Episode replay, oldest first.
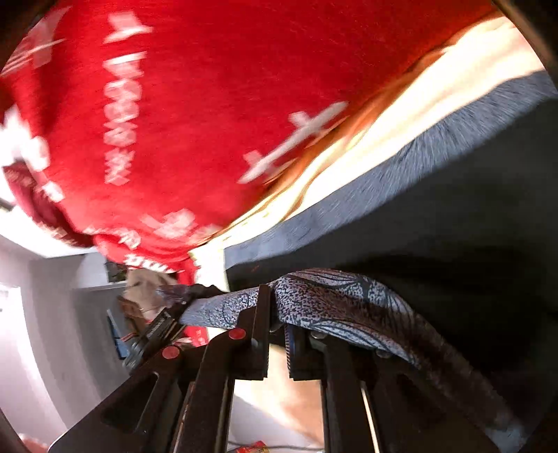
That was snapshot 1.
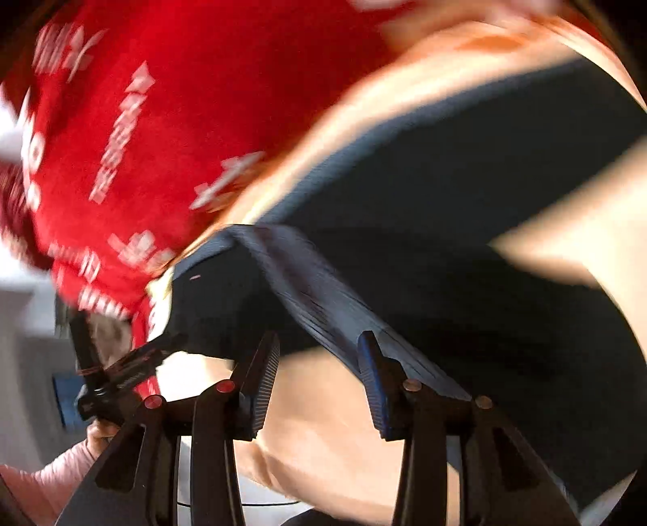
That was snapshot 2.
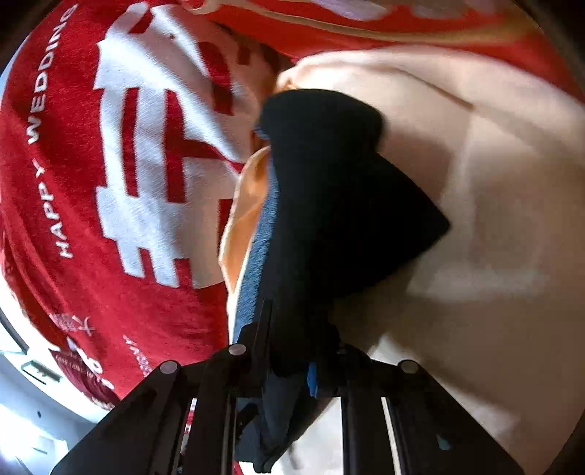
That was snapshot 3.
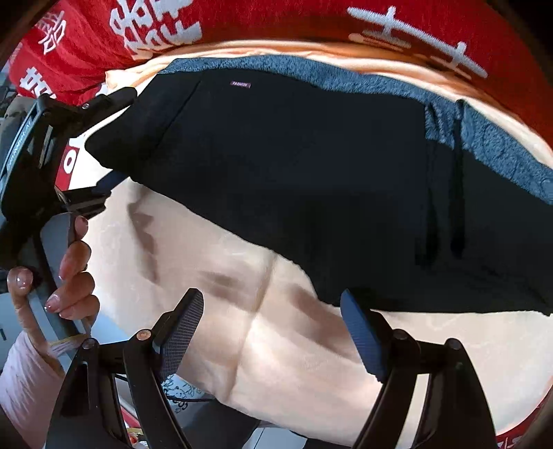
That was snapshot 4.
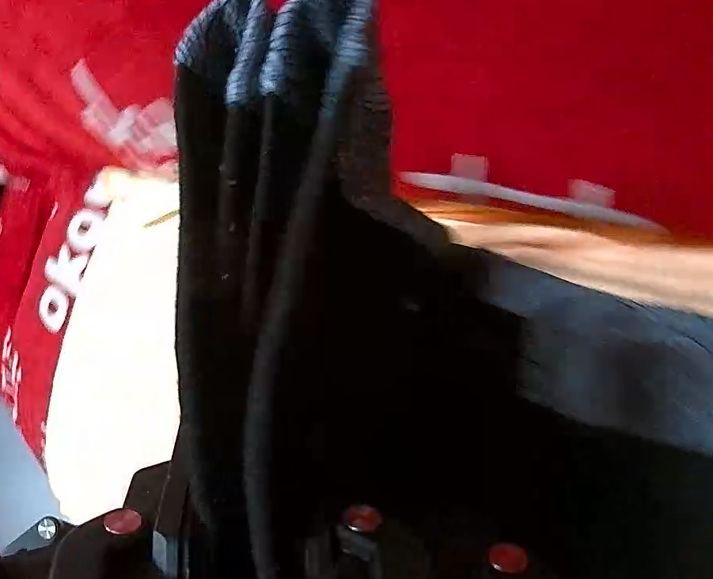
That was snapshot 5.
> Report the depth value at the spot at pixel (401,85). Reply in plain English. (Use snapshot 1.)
The range from the camera to the spot at pixel (401,85) is 0.113 metres.
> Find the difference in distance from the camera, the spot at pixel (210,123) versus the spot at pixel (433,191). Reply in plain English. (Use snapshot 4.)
Along the depth axis, the spot at pixel (210,123) lies beyond the spot at pixel (433,191) by 0.053 metres.
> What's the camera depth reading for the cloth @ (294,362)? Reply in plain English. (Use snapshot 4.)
Seen from the camera, the cloth @ (294,362) lies at a depth of 0.175 metres.
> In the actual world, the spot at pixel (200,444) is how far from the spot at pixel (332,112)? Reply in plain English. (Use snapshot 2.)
Measured in 3D, the distance from the spot at pixel (200,444) to the spot at pixel (332,112) is 0.311 metres.
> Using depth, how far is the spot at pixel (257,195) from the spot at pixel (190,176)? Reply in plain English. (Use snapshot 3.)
The direct distance between the spot at pixel (257,195) and the spot at pixel (190,176) works out to 0.071 metres.
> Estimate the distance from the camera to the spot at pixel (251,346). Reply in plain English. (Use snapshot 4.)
The distance between the camera and the spot at pixel (251,346) comes out to 0.197 metres.
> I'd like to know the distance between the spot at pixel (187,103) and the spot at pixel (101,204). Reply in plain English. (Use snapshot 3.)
In the real scene, the spot at pixel (187,103) and the spot at pixel (101,204) are separated by 0.161 metres, point to point.
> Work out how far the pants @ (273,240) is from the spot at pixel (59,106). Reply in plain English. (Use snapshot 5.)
Measured point to point, the pants @ (273,240) and the spot at pixel (59,106) are 0.482 metres apart.
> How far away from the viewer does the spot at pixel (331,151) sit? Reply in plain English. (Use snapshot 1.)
The camera sees the spot at pixel (331,151) at a depth of 0.193 metres.
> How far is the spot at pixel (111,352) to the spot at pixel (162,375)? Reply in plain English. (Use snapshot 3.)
The vector from the spot at pixel (111,352) to the spot at pixel (162,375) has a length of 0.599 metres.
